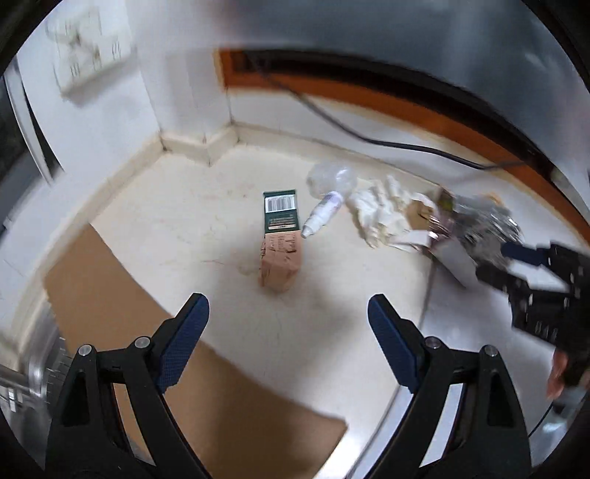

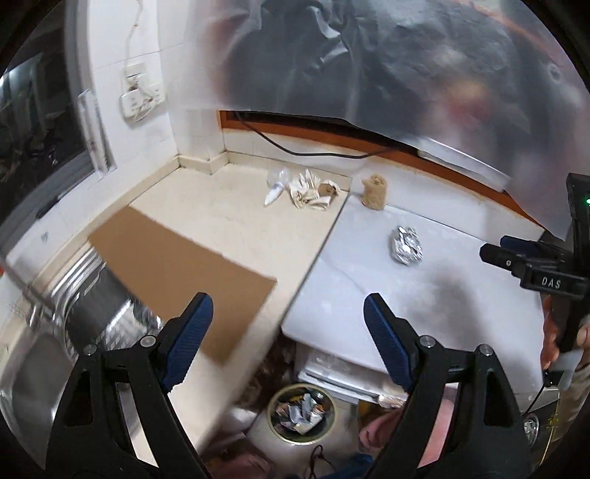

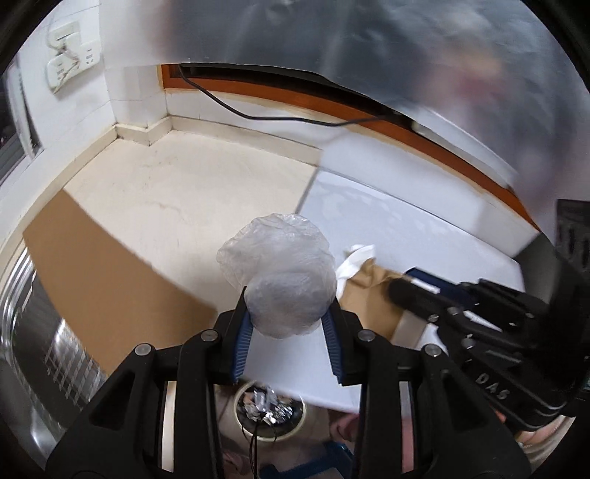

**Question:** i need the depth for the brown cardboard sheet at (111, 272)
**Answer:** ~22.3 cm

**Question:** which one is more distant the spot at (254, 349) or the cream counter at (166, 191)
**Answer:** the cream counter at (166, 191)

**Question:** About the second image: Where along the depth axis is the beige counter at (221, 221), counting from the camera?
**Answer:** ~46.3 cm

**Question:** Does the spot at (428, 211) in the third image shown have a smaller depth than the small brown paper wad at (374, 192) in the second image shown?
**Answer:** yep

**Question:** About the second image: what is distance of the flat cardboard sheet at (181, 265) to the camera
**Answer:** ~37.5 cm

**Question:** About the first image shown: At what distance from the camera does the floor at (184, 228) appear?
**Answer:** ~28.6 cm

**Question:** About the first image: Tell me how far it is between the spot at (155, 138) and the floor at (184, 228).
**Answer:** ~26.5 cm

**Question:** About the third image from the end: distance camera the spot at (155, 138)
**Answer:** ~39.2 cm

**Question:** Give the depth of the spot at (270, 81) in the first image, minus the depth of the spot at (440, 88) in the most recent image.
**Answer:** 6.7 cm

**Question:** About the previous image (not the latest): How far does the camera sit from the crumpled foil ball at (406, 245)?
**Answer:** ~41.5 cm

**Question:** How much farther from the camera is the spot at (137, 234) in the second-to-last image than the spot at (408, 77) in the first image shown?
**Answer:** 23.5 cm

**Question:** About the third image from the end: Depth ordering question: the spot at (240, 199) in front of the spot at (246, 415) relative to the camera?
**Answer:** nope

